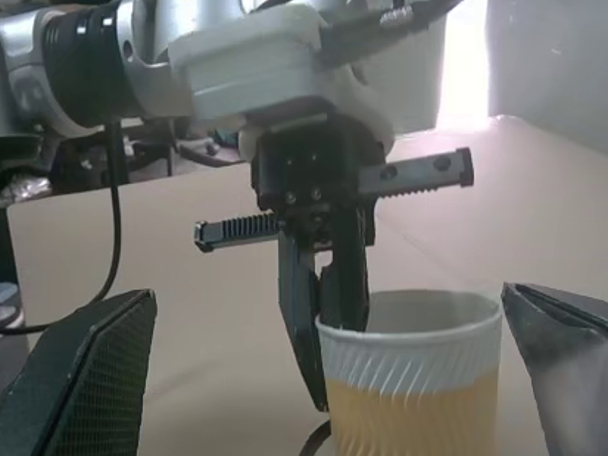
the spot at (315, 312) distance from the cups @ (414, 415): 7cm
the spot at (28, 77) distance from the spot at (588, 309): 28cm
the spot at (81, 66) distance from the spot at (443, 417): 23cm
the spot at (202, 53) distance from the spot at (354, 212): 9cm
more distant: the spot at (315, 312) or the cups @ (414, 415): the spot at (315, 312)
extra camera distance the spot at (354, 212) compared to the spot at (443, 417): 5cm
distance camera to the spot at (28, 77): 28cm
